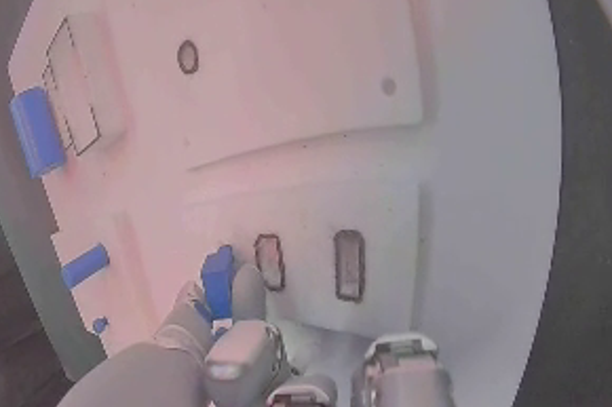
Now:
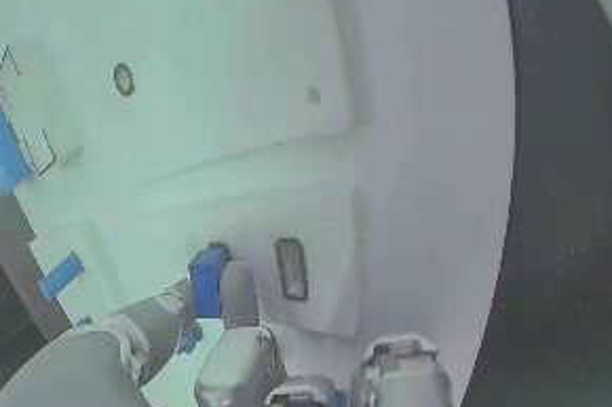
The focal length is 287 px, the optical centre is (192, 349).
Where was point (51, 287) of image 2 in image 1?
[69, 278]
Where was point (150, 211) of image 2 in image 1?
[195, 201]
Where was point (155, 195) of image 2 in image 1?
[203, 183]
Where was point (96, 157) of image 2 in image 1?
[142, 140]
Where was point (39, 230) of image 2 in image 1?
[63, 223]
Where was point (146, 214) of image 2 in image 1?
[190, 203]
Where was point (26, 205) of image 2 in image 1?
[54, 195]
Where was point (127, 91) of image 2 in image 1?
[190, 70]
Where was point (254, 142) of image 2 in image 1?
[323, 128]
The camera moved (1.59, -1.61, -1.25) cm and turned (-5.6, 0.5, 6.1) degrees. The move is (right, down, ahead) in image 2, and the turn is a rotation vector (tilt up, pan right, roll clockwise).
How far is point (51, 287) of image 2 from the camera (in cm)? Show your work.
Same point in image 1: (69, 278)
Lens distortion: too large to triangulate
Estimated depth ≈ 20.7 cm
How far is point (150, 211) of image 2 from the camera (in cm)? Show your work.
Same point in image 1: (195, 201)
Lens distortion: too large to triangulate
Estimated depth ≈ 15.2 cm
